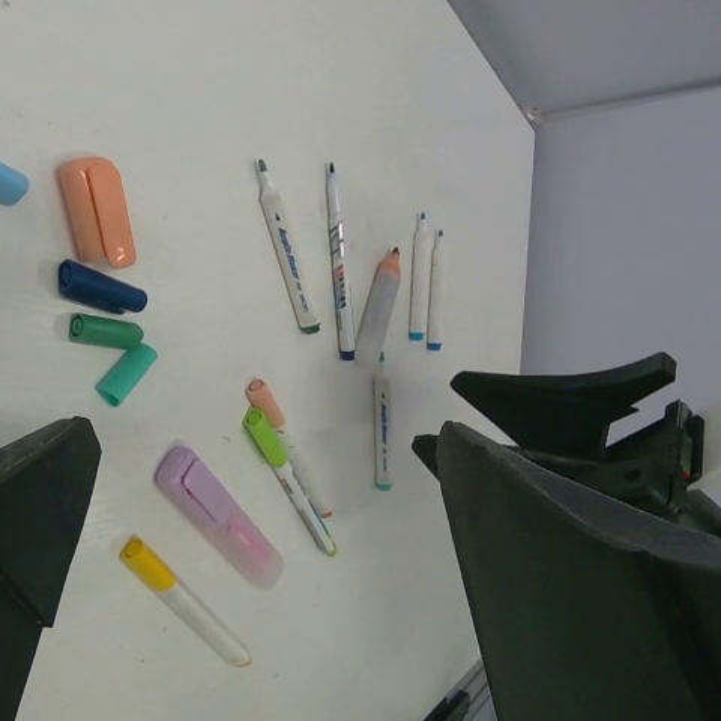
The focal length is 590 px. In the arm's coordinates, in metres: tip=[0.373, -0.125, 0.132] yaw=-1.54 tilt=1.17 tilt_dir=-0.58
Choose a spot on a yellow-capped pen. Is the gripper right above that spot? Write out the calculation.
Yellow-capped pen: at (137, 556)
Where the gripper would land: (8, 398)
Error right in the image ≈ 0.059 m
Error up in the image ≈ -0.077 m
Image right, in the arm's axes = (cos(yaw), sin(yaw)) = (cos(-1.54), sin(-1.54)) = (0.031, -1.000)
Image up, in the arm's axes = (-sin(yaw), cos(yaw)) = (1.000, 0.031)
Move = error right * image right + error up * image up = 0.059 * (0.031, -1.000) + (-0.077) * (1.000, 0.031) = (-0.075, -0.061) m
Target = tip + move = (0.373, -0.125) + (-0.075, -0.061) = (0.298, -0.186) m
Length of the move = sqrt((-0.075)^2 + (-0.061)^2) = 0.097 m
Lined up (within 0.02 m)? 0.097 >= 0.02, so no
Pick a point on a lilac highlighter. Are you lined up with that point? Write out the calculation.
Lilac highlighter: at (184, 476)
Where the gripper would land: (8, 398)
Error right in the image ≈ 0.080 m
Error up in the image ≈ -0.042 m
Image right, in the arm's axes = (cos(yaw), sin(yaw)) = (cos(-1.54), sin(-1.54)) = (0.031, -1.000)
Image up, in the arm's axes = (-sin(yaw), cos(yaw)) = (1.000, 0.031)
Move = error right * image right + error up * image up = 0.080 * (0.031, -1.000) + (-0.042) * (1.000, 0.031) = (-0.040, -0.081) m
Target = tip + move = (0.373, -0.125) + (-0.040, -0.081) = (0.333, -0.206) m
Length of the move = sqrt((-0.040)^2 + (-0.081)^2) = 0.090 m
Lined up (within 0.02 m)? 0.090 >= 0.02, so no
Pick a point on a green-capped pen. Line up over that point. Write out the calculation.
Green-capped pen: at (268, 442)
Where the gripper would land: (8, 398)
Error right in the image ≈ 0.152 m
Error up in the image ≈ -0.036 m
Image right, in the arm's axes = (cos(yaw), sin(yaw)) = (cos(-1.54), sin(-1.54)) = (0.031, -1.000)
Image up, in the arm's axes = (-sin(yaw), cos(yaw)) = (1.000, 0.031)
Move = error right * image right + error up * image up = 0.152 * (0.031, -1.000) + (-0.036) * (1.000, 0.031) = (-0.031, -0.153) m
Target = tip + move = (0.373, -0.125) + (-0.031, -0.153) = (0.342, -0.278) m
Length of the move = sqrt((-0.031)^2 + (-0.153)^2) = 0.156 m
Lined up to begin with (within 0.02 m)? 0.156 >= 0.02, so no
